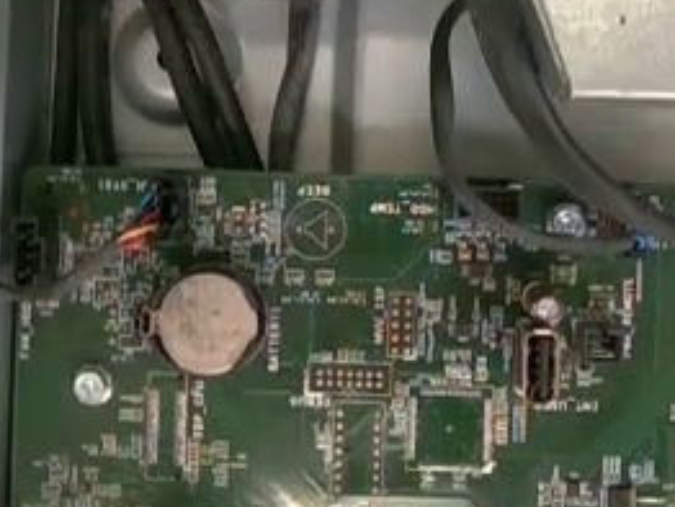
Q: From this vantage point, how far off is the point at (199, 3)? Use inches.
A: About 8.8 inches.
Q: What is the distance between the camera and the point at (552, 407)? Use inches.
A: About 8.1 inches.
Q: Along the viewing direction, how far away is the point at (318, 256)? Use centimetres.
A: About 20.9 centimetres.
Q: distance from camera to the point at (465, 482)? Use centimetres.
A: About 20.9 centimetres.
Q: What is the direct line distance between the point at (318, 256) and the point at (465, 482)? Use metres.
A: About 0.054 metres.
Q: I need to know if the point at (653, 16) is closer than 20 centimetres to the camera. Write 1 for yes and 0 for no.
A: 1
